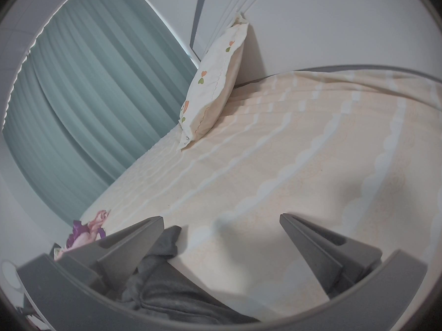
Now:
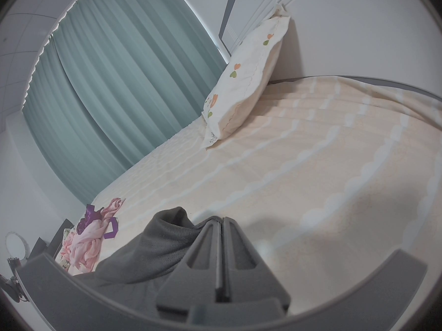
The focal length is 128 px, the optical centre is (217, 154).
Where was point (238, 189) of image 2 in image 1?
[207, 177]
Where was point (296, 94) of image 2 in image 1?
[259, 92]
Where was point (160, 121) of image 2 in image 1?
[139, 132]
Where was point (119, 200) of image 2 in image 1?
[105, 212]
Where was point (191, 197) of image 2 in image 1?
[169, 192]
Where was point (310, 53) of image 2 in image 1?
[270, 54]
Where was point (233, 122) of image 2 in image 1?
[203, 123]
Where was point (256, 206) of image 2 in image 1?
[221, 187]
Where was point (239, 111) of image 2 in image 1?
[208, 113]
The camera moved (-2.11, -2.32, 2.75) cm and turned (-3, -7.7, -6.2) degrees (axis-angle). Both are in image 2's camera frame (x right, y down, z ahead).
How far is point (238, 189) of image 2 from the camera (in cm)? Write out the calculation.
Same point in image 1: (207, 177)
Lens distortion: small
Without the rotation = (207, 177) rotated by (3, 7.7, 6.2) degrees = (222, 170)
Disparity in y = 170 - 189 = -19 px
Pixels from centre = 170 - 154 = 16 px
Depth = (focal length × move down - pixels from centre × move ahead) / disparity = (128 × (-2.32) - 16 × 2.75) / (-19) = (-296.96 - 44) / (-19) = -340.96 / (-19) = 17.9 cm
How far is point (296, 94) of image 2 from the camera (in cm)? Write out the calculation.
Same point in image 1: (259, 92)
Lens distortion: too large to triangulate
Estimated depth ≈ 29.3 cm
